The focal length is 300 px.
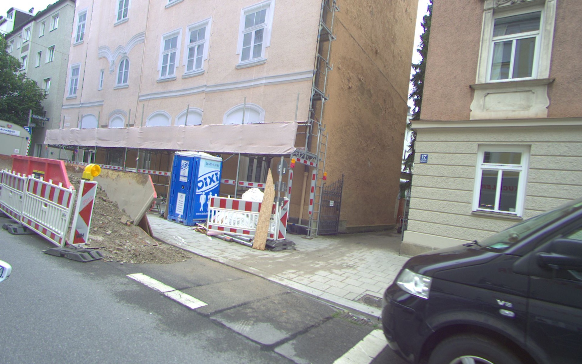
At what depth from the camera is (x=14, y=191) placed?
682 centimetres

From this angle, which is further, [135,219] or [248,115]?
[248,115]

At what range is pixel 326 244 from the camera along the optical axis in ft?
30.2

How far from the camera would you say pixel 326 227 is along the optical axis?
1133cm

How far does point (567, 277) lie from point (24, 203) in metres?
8.48

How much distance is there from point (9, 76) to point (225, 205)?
1024 inches

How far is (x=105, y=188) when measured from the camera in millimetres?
8344

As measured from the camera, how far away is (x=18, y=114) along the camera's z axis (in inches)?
953

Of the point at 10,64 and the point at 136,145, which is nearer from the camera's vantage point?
the point at 136,145

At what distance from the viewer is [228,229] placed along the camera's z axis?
8.24m

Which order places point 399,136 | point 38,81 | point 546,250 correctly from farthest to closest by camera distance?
point 38,81 > point 399,136 > point 546,250

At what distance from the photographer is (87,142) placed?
1632cm

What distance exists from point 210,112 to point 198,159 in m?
3.39

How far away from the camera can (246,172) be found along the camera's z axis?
42.0 ft

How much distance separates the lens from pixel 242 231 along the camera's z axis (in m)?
8.10

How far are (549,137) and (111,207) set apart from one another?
1063 cm

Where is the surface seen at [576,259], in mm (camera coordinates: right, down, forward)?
(1781, 416, 1878)

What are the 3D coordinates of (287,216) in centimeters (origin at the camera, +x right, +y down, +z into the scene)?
(-14, 69, 805)

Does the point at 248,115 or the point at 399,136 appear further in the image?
the point at 399,136

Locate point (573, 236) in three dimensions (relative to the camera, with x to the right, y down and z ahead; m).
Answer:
(1.89, 0.30, 2.01)

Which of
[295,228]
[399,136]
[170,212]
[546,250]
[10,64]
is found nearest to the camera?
[546,250]

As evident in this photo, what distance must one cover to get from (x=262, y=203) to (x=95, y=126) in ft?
48.5

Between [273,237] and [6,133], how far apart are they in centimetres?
1339
